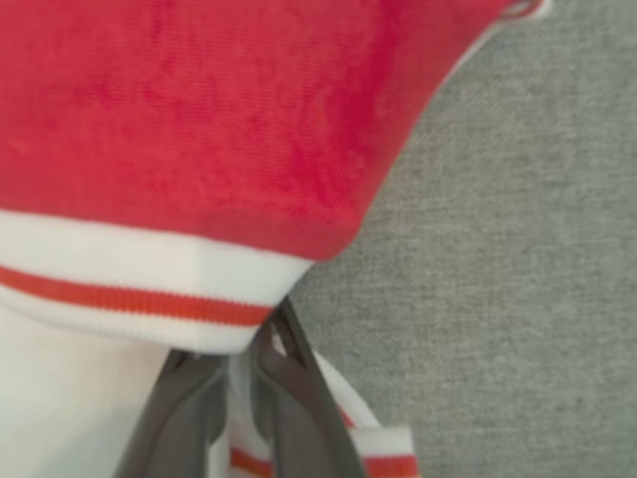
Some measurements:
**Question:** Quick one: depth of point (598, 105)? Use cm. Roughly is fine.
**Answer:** Maybe 10 centimetres.

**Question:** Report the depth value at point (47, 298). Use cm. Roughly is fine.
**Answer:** About 7 centimetres.

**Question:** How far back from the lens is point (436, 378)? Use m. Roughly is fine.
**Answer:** Looks like 0.10 metres.

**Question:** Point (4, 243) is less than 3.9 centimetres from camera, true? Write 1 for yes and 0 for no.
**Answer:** 0

